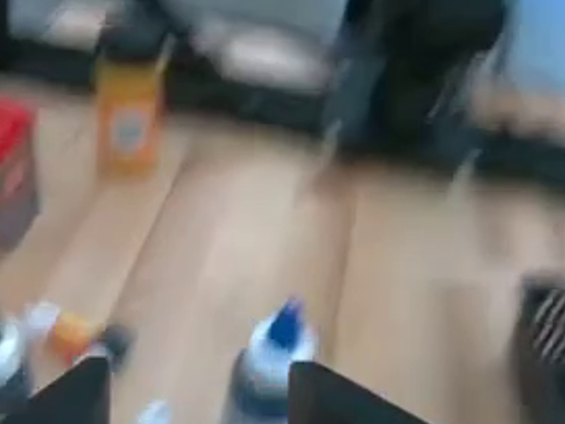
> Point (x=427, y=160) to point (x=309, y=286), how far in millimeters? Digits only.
175
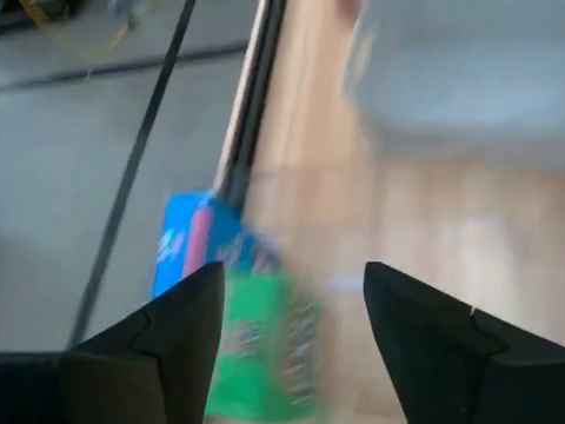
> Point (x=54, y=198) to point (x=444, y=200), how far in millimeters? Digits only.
1908
